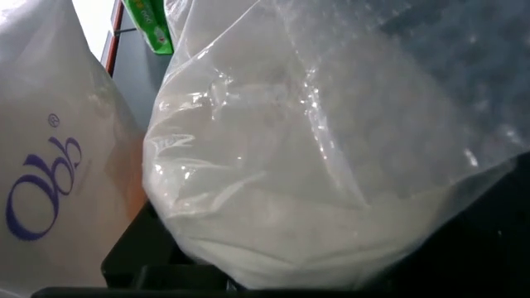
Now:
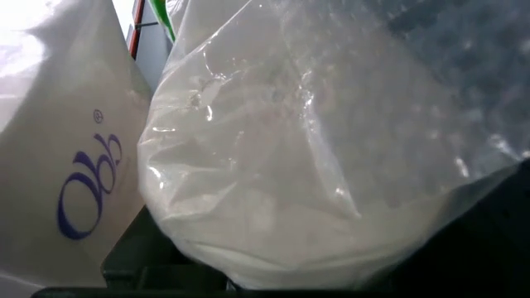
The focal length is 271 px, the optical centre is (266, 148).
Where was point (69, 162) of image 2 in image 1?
[19, 164]
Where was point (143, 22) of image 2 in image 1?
[122, 28]
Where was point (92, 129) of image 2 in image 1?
[47, 132]
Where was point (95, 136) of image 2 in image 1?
[50, 139]
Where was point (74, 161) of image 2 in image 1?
[25, 164]
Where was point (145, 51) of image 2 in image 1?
[122, 57]
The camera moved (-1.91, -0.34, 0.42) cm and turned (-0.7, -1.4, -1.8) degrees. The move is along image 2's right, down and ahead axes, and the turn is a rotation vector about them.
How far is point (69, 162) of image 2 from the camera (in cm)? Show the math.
Match in image 1: (19, 164)
Lens distortion: too large to triangulate
Depth ≈ 10.3 cm
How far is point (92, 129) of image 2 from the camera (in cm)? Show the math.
Match in image 1: (47, 132)
Lens distortion: small
Without the rotation = (47, 132) rotated by (0.7, 1.4, 1.8) degrees = (58, 122)
Shift in x = 58 - 92 = -34 px
Pixels from centre = 58 - 266 = -208 px
Depth = (focal length * move right - pixels from centre * move ahead) / shift = (271 * (-1.91) - (-208) * 0.42) / (-34) = (-517.61 - (-87.36)) / (-34) = -430.25 / (-34) = 12.7 cm
